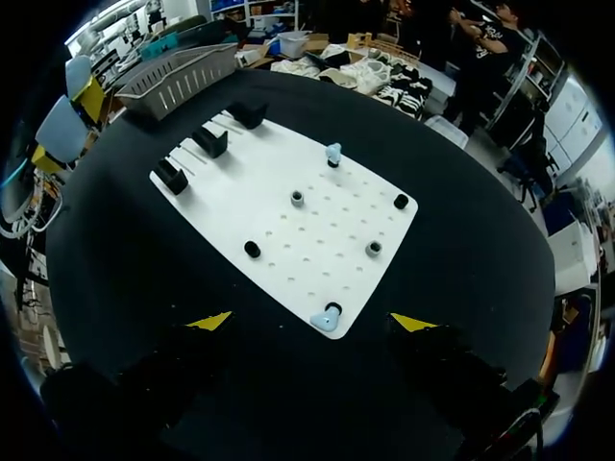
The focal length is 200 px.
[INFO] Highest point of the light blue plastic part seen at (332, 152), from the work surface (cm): 4.2
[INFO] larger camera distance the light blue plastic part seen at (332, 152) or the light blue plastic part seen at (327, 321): light blue plastic part seen at (332, 152)
